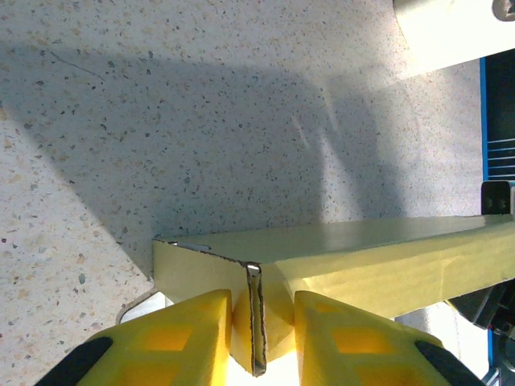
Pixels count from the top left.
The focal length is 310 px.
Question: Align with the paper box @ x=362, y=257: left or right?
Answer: right

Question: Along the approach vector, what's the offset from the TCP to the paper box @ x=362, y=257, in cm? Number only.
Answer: 2.1

